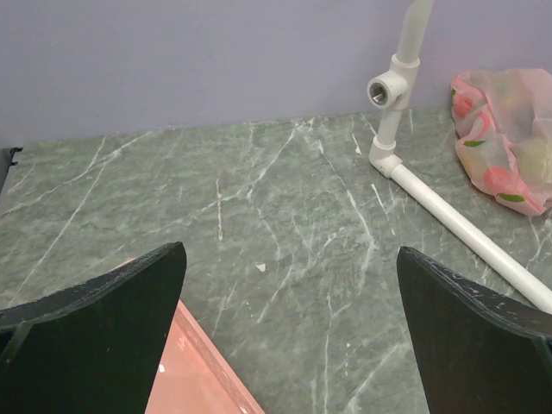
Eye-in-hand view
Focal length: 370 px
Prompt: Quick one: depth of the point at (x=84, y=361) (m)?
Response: about 0.084 metres

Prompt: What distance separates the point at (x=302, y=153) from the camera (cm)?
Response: about 57.8 centimetres

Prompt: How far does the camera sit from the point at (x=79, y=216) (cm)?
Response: about 50.5 centimetres

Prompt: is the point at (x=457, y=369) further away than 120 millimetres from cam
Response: no

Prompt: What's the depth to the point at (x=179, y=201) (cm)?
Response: about 52.1 centimetres

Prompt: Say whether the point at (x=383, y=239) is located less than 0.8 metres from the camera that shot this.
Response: yes

